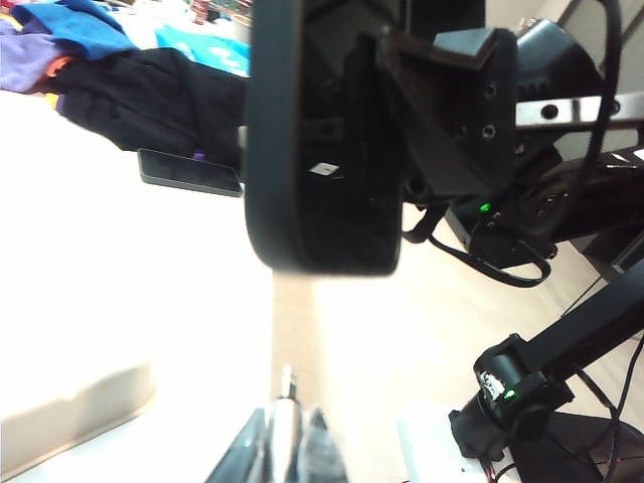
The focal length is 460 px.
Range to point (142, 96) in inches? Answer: 28.8 inches
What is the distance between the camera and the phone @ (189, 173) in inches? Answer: 28.2 inches
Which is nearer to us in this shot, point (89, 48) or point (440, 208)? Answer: point (440, 208)
